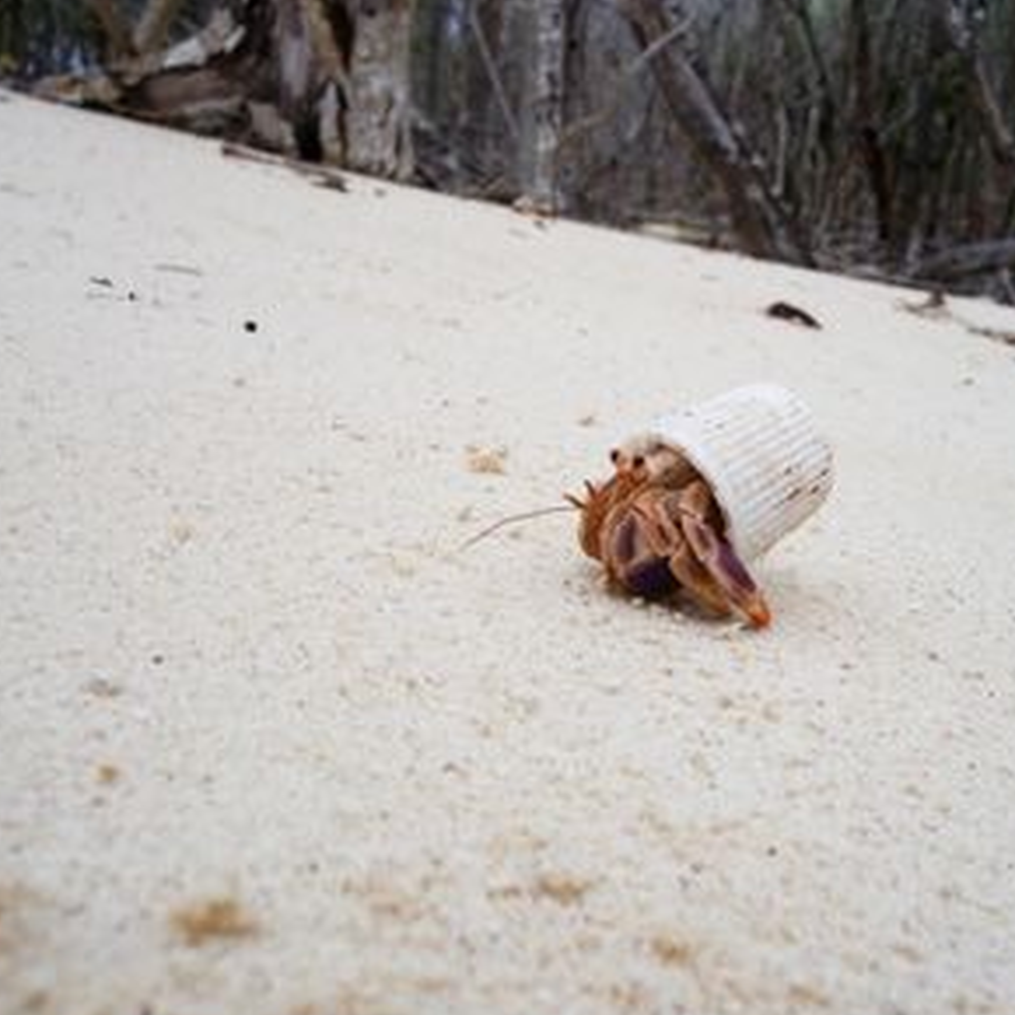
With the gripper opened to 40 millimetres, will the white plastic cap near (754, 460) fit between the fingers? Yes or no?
yes
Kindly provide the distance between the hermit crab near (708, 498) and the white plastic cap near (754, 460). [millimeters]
I'd say 11 millimetres.
